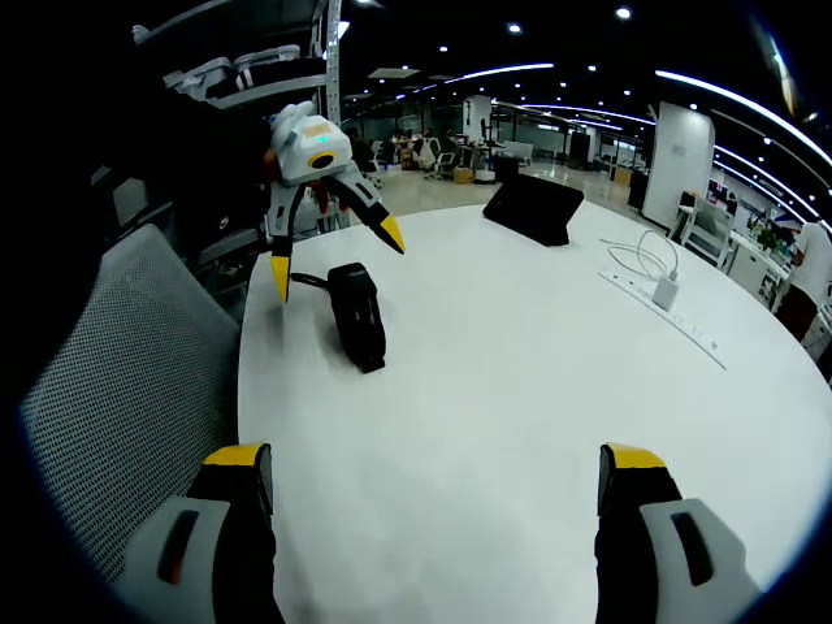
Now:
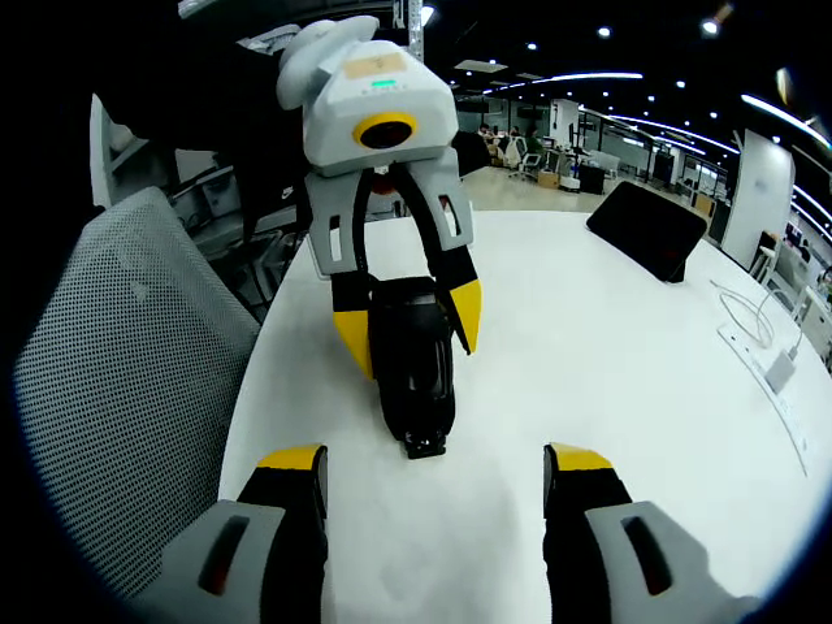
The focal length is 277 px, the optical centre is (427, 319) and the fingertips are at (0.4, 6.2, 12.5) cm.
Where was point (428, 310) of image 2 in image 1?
[361, 277]
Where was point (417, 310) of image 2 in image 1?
[355, 278]
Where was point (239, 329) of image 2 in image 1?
[225, 331]
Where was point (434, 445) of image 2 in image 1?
[377, 360]
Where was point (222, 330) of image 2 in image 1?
[212, 335]
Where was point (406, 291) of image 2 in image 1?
[346, 270]
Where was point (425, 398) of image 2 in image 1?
[366, 326]
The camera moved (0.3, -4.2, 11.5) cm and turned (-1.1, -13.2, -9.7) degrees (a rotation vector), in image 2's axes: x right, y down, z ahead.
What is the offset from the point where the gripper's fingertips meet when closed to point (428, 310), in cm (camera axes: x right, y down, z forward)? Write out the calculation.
Match in image 1: (361, 277)
Lens distortion: small
With the camera's turn undone = (361, 277) rotated by (1.1, 13.2, 9.7) degrees = (434, 268)
Disparity in y = 268 - 310 = -42 px
Pixels from centre = 268 - 319 = -51 px
Depth = (focal length · move down - pixels from centre · move ahead) / disparity = (277 · (-4.2) - (-51) · 11.5) / (-42) = (-1163.4 - (-586.5)) / (-42) = -576.9 / (-42) = 13.7 cm
Right of the camera = (x - centre x) · depth / focal length = (428 - 427) · 13.7 / 277 = 0.0 cm
Down from the camera = (y - centre y) · depth / focal length = (310 - 319) · 13.7 / 277 = -0.4 cm
Offset = (right, down, depth) - fingertips = (0.0, -0.4, 13.7) - (0.4, 6.2, 12.5) = (-0.4, -6.6, 1.2) cm
Is that point where the fingertips would close? no
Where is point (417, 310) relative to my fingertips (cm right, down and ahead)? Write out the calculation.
Match in image 1: (355, 278)
Lens distortion: too large to triangulate
Depth by eye ≈ 14.3 cm
Right of the camera = (x - centre x) · depth / focal length = (417 - 427) · 14.3 / 277 = -0.5 cm
Down from the camera = (y - centre y) · depth / focal length = (310 - 319) · 14.3 / 277 = -0.5 cm
Offset = (right, down, depth) - fingertips = (-0.5, -0.5, 14.3) - (0.4, 6.2, 12.5) = (-0.9, -6.7, 1.8) cm
Is that point where the fingertips would close? no
